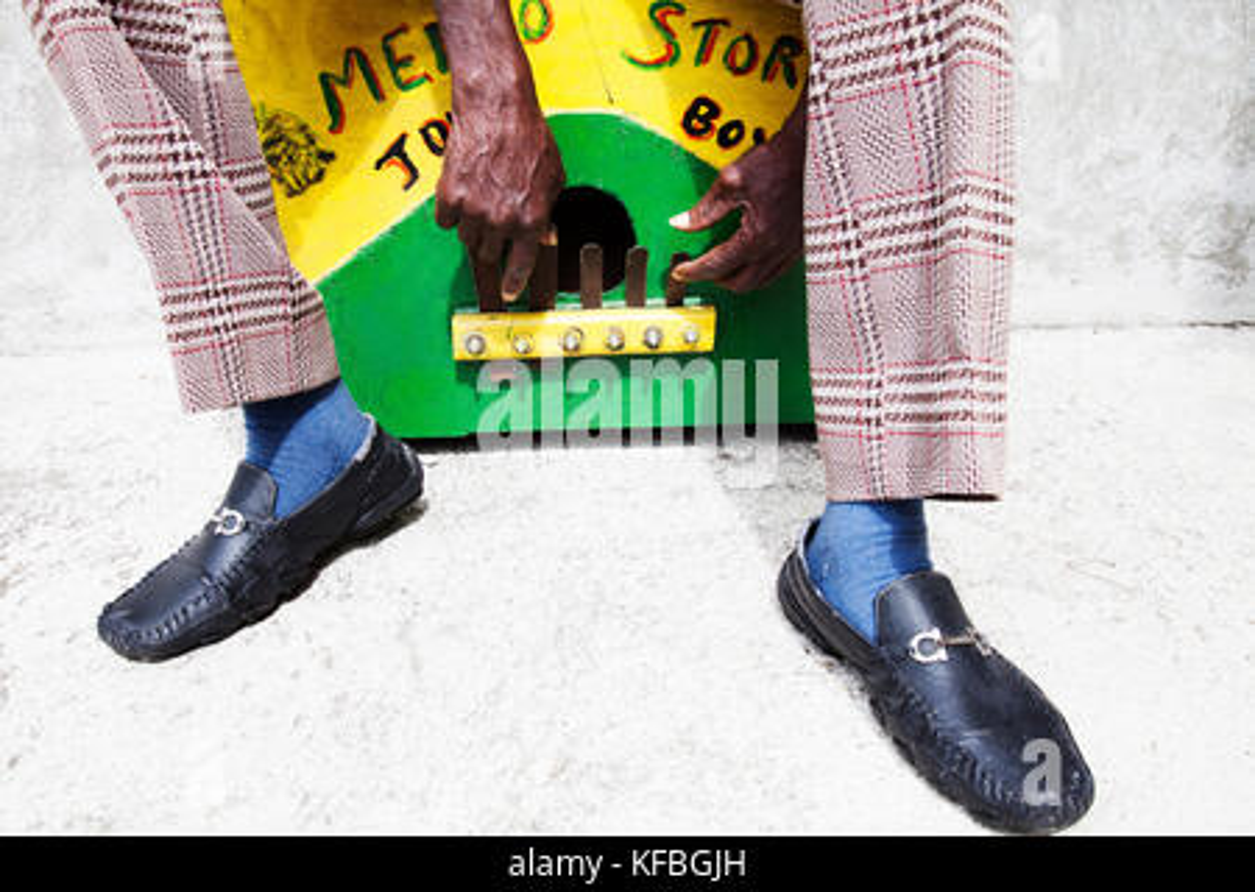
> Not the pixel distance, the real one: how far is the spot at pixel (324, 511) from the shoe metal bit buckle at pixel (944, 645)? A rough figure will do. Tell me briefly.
approx 20 inches
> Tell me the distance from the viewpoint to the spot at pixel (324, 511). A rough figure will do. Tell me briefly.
Somewhere near 36 inches.
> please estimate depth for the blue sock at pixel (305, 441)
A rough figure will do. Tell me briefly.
It's 36 inches away.
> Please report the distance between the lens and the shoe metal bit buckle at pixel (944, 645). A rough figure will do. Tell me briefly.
Its depth is about 29 inches.
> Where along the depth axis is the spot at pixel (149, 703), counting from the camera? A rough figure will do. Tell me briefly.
Roughly 32 inches from the viewpoint.
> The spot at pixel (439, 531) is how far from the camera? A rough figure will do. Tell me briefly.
Depth: 40 inches.
